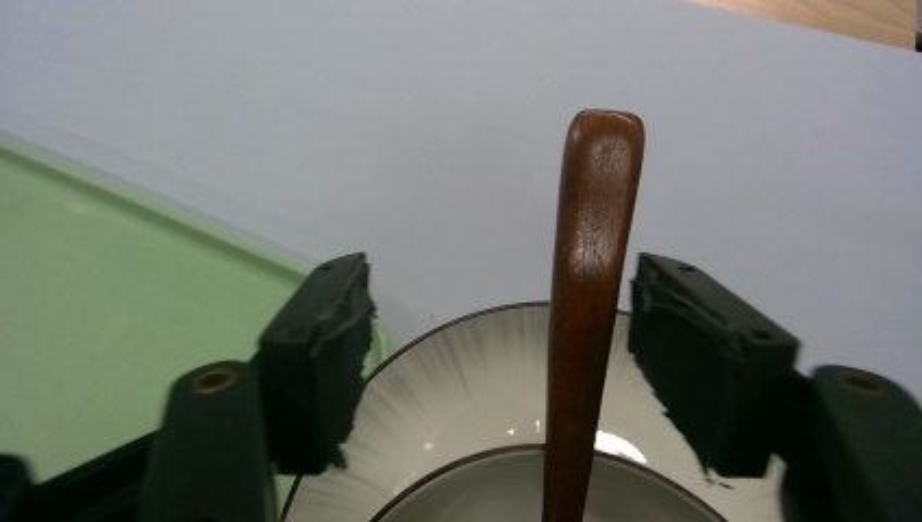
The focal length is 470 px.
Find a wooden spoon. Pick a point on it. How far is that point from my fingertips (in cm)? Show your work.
Where the fingertips would meet: at (497, 288), depth ~ 11.2 cm
Wooden spoon: at (603, 153), depth ~ 9.5 cm
Forward = object depth - fingertip depth = 9.5 - 11.2 = -1.7 cm
Right of the fingertips ~ 2.0 cm
Down from the fingertips ~ -2.8 cm
Total distance = sqrt(forward**2 + right**2 + down**2) = sqrt((-1.7)**2 + 2.0**2 + (-2.8)**2) = 3.8 cm
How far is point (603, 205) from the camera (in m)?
0.09
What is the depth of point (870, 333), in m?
0.20
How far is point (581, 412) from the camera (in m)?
0.09
